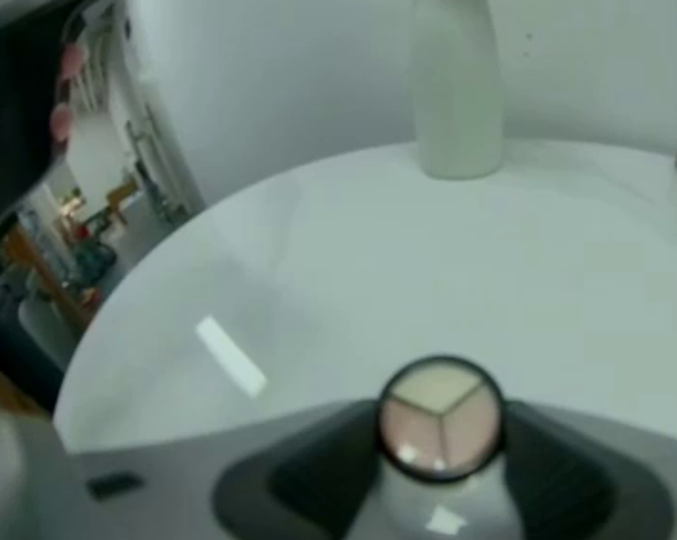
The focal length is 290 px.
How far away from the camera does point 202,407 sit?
15.8 centimetres

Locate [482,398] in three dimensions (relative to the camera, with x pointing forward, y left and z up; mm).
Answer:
(88, -48, -47)

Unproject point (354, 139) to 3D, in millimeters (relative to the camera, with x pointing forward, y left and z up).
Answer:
(686, -27, 323)

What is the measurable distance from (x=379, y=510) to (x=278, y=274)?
0.569 feet

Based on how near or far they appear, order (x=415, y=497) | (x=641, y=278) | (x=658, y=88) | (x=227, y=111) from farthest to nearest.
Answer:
1. (x=227, y=111)
2. (x=658, y=88)
3. (x=641, y=278)
4. (x=415, y=497)

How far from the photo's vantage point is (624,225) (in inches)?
5.55

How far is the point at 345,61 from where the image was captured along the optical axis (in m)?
0.565

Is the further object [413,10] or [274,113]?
[274,113]

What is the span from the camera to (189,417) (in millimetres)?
156

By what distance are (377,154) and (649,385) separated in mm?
394

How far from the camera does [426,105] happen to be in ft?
0.787

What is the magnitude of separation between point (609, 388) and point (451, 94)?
0.841 feet

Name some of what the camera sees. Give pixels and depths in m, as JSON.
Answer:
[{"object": "round compact", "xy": [442, 415], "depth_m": 0.091}]

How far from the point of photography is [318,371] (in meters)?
0.150

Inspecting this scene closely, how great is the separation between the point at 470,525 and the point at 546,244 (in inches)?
6.72

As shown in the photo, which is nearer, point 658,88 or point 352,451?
point 352,451

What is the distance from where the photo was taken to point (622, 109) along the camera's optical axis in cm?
22.6

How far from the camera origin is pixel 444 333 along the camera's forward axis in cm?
13.9
